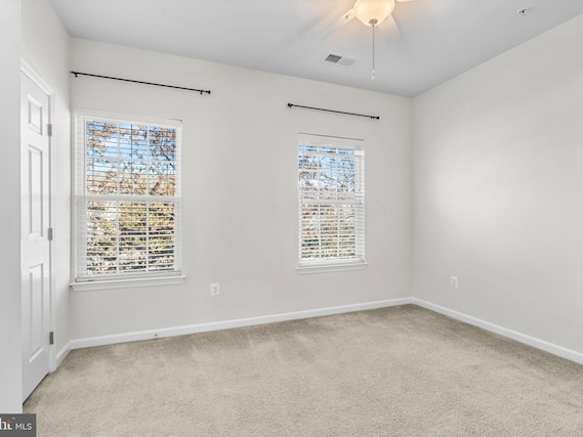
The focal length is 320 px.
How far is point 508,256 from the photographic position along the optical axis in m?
3.15

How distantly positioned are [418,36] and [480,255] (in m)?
2.32

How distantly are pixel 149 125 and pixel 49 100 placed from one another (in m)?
0.82

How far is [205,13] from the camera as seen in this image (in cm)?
257

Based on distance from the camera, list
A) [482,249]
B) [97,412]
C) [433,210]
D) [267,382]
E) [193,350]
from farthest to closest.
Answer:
[433,210], [482,249], [193,350], [267,382], [97,412]

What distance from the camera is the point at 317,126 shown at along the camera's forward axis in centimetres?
383

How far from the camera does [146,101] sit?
10.2 feet

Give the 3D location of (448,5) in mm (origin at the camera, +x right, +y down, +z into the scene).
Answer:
(1217, -1653, 2447)

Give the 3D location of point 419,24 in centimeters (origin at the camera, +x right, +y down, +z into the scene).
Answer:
(109, -165, 267)

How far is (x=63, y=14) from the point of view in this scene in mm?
2580

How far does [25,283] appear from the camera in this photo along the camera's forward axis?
210 cm

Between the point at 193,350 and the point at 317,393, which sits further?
the point at 193,350

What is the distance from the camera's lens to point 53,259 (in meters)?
2.52

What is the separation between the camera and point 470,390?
2.19 m

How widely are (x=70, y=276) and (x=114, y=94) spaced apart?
174 cm

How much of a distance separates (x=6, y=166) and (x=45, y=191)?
1.42 meters

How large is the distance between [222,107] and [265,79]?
62 cm

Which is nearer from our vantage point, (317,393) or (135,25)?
(317,393)

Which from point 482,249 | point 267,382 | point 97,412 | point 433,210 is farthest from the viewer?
point 433,210

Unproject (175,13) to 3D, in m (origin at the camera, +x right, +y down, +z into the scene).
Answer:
(-0.94, -1.67, 2.58)

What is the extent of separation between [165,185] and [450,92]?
3438mm

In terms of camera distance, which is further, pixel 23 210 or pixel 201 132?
pixel 201 132

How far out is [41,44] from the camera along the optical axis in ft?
7.57
